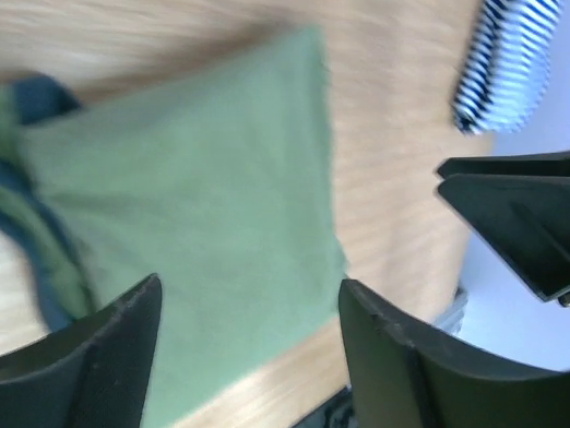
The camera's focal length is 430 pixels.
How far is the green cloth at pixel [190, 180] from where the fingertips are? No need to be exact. 0.10 meters
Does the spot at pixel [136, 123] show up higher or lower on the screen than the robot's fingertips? higher
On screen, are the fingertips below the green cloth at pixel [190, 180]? yes
